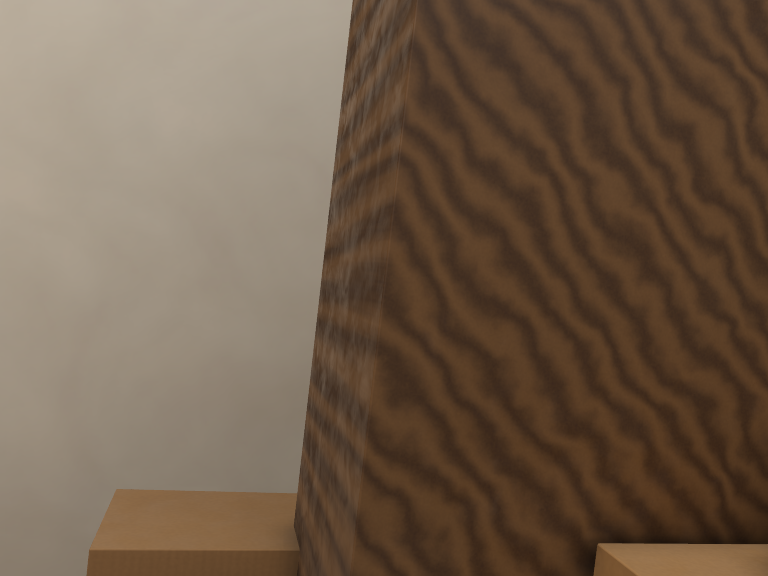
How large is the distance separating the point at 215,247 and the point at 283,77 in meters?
0.363

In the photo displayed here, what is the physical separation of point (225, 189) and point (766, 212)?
3.066ft

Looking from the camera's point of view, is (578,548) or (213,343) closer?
(578,548)

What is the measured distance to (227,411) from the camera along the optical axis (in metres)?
1.278

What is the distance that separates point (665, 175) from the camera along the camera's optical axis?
60.3 centimetres

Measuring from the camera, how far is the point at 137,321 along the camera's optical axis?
4.027ft

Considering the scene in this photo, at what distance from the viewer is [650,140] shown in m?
0.597

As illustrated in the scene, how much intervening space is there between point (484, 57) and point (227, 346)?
879mm

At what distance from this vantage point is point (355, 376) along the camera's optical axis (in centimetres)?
61.0

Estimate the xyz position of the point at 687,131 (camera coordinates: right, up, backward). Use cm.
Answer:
(28.7, 14.8, -60.6)

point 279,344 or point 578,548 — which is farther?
point 279,344

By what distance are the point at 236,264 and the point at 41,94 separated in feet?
1.517

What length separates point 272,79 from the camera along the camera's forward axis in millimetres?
1264

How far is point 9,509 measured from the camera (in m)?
1.190

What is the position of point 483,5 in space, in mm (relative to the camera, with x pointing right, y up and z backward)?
(86, 243, -550)

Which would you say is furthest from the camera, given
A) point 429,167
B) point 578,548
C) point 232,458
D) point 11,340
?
point 232,458

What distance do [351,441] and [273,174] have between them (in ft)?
2.605

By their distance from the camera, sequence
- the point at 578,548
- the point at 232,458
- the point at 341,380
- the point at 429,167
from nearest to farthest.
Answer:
the point at 429,167 < the point at 578,548 < the point at 341,380 < the point at 232,458

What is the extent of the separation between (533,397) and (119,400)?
36.15 inches

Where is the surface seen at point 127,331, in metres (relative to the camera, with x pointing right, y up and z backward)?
(-0.490, -0.083, -1.224)

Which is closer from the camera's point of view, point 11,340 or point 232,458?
point 11,340

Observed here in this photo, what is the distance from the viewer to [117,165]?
1.204 metres

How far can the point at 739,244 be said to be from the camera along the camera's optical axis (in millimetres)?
628
